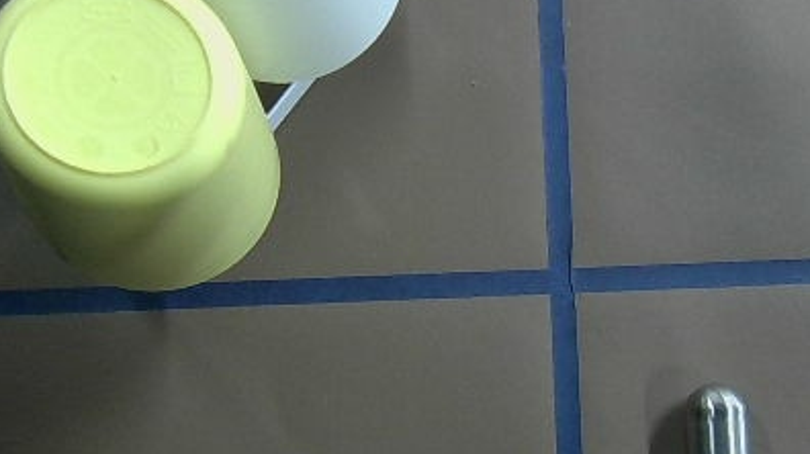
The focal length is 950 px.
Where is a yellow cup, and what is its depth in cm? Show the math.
Position in the image: (127, 127)
Endpoints: (11, 179), (246, 73)
Apparent size = sqrt((246 - 11)^2 + (179 - 73)^2) = 258 px
True size: about 5.8 cm
Depth = focal length * true size / apparent size = 950 * 5.8 / 258 = 21.4 cm
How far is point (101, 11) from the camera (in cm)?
21.3
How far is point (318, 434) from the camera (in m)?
0.36
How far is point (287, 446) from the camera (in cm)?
36.5
